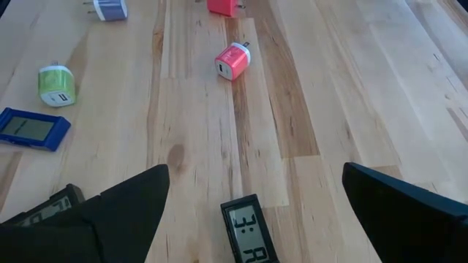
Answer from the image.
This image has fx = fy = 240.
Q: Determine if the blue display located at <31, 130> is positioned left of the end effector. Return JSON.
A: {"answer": true}
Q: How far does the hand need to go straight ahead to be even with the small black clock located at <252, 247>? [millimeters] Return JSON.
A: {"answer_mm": 57}
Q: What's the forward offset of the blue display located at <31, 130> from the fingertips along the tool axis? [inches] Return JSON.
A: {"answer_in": 5.1}
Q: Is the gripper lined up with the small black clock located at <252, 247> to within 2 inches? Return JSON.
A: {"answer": false}
